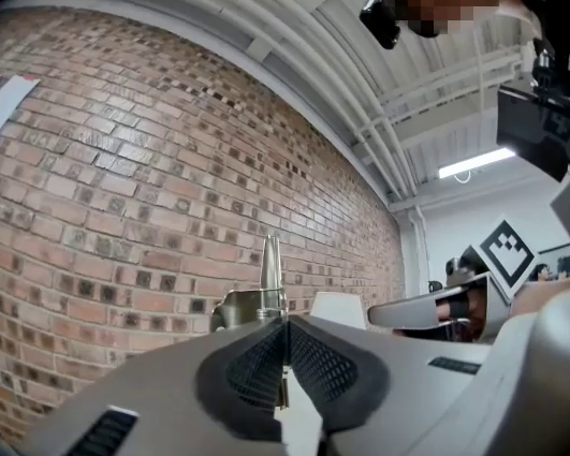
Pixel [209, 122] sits 0.566 m from the camera.
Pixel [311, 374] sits 0.072 m from the camera.
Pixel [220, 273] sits 0.495 m from the camera.
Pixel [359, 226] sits 1.330 m from the camera.
